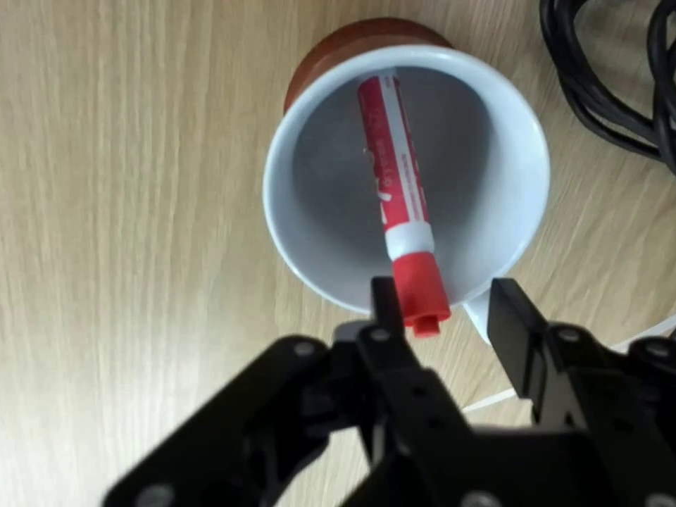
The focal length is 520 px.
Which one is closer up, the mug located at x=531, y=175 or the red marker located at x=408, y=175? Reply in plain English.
The mug is closer.
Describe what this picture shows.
A black gripper is over a light wooden surface, near a pale mug with a red and white marker lying across its opening and a coiled cable off to the side.
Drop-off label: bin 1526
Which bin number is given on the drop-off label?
The drop-off label gives bin 1526.
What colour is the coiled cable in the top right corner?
The coiled cable is black.
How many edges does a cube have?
Twelve edges
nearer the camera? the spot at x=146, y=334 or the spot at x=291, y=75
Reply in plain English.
I'd say the spot at x=291, y=75.
